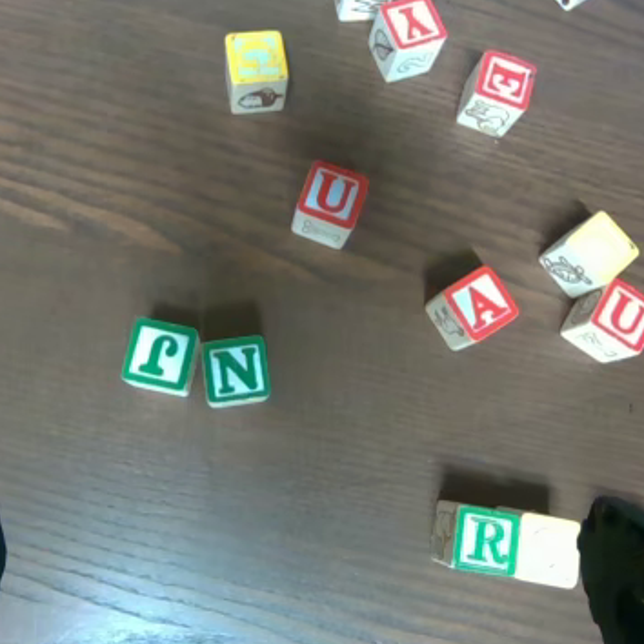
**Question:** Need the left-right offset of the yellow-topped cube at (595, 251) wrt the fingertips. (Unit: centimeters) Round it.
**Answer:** 16 cm to the right

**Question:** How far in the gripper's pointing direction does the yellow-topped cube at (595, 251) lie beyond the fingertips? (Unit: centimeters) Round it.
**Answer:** approximately 22 cm

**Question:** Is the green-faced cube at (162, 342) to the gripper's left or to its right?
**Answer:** left

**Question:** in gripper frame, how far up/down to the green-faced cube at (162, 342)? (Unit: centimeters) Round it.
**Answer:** 6 cm down

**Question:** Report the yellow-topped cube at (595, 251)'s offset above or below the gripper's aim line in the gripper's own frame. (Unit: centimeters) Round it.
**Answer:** 3 cm down

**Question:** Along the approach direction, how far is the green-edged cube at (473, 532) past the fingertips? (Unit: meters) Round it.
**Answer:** approximately 0.13 m

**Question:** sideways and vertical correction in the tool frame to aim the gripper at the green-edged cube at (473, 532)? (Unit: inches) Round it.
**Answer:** 3 in to the right and 5 in down

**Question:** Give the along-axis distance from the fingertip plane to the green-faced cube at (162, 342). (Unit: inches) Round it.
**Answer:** approximately 7 in

